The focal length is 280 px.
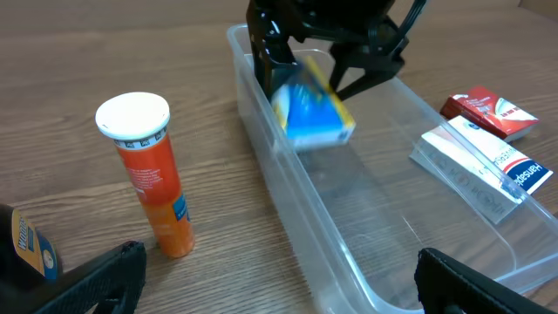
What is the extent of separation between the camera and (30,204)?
0.25m

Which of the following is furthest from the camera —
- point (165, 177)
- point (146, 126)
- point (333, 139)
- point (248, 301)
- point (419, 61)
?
point (419, 61)

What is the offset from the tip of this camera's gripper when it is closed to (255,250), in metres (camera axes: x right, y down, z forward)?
(-0.020, 0.044, 0.141)

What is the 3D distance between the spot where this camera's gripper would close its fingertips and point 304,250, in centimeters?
12.8

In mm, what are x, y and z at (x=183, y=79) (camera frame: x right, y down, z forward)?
(-139, -113, 407)

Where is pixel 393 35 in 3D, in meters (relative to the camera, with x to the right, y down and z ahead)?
(0.086, -0.093, 0.214)

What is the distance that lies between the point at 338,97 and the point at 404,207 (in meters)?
0.13

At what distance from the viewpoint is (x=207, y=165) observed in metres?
0.30

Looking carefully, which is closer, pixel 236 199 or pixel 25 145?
pixel 236 199

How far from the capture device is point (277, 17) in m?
0.21

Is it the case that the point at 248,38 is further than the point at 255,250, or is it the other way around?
the point at 248,38

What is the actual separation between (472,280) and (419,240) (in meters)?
0.21

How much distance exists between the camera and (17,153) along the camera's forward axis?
288mm

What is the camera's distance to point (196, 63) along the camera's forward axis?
0.44 metres

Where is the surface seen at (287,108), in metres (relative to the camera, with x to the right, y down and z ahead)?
(0.007, -0.046, 0.264)

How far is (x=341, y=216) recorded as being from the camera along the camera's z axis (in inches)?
10.46

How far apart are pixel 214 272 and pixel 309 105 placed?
168 mm

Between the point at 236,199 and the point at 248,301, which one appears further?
the point at 236,199

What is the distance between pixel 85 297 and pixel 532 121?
467mm

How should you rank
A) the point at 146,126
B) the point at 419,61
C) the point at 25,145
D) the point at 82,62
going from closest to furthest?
the point at 146,126
the point at 25,145
the point at 82,62
the point at 419,61

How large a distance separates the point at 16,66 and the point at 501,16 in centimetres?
104.9

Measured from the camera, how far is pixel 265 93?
237 millimetres

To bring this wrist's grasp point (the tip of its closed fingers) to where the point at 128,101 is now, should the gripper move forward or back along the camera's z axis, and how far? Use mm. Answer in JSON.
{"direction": "forward", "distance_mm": 48}

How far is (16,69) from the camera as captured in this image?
0.39 meters

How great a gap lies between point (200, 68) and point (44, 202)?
0.883 ft

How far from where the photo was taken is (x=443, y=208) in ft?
0.93

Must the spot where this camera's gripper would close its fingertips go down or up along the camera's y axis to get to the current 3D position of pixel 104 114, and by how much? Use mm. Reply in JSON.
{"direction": "up", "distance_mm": 55}
